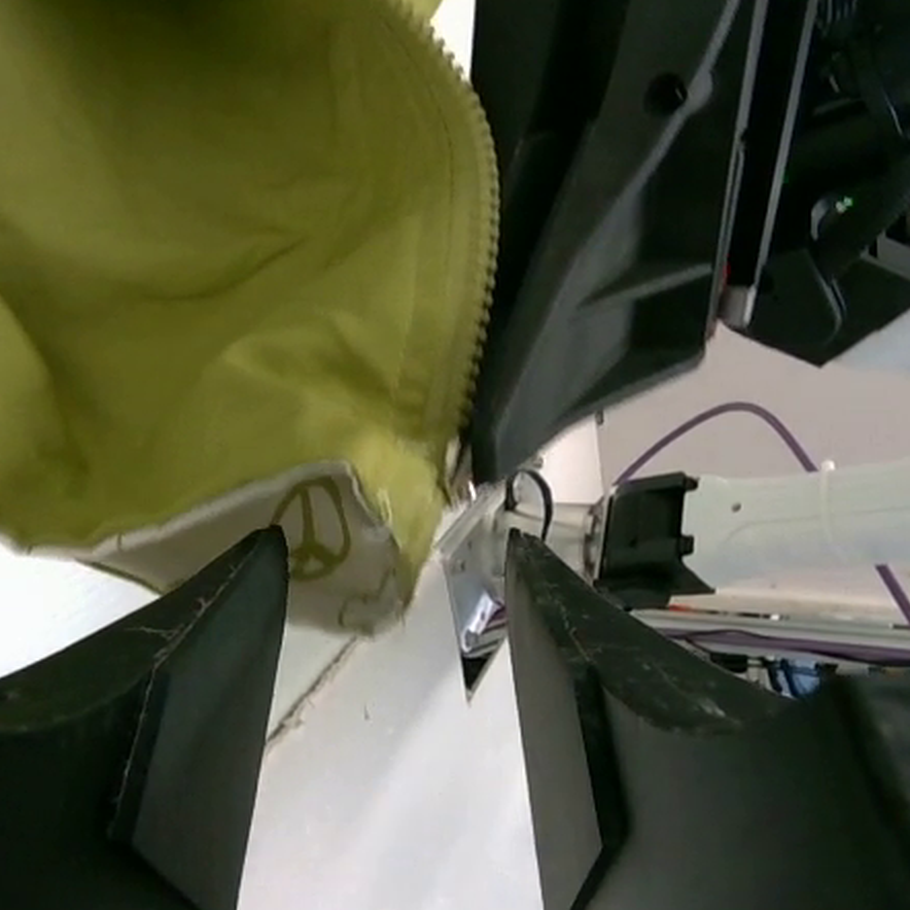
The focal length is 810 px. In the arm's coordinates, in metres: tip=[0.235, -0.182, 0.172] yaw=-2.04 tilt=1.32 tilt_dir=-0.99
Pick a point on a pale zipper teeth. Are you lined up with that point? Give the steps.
Pale zipper teeth: pixel (456, 482)
Going straight down, the gripper lands at: (393, 548)
Gap right in the picture ≈ 0.008 m
Gap up in the picture ≈ 0.012 m
Picture right, in the arm's axes = (cos(yaw), sin(yaw)) = (cos(-2.04), sin(-2.04)) = (-0.452, -0.892)
Picture up, in the arm's axes = (-sin(yaw), cos(yaw)) = (0.892, -0.452)
Move = gap right · picture right + gap up · picture up = 0.008 · (-0.452, -0.892) + 0.012 · (0.892, -0.452) = (0.007, -0.013) m
Goal = tip + move = (0.235, -0.182) + (0.007, -0.013) = (0.242, -0.195) m
Length of the move = √(0.007² + (-0.013)²) = 0.015 m
Lined up (within 0.02 m)? 0.015 < 0.02, so yes
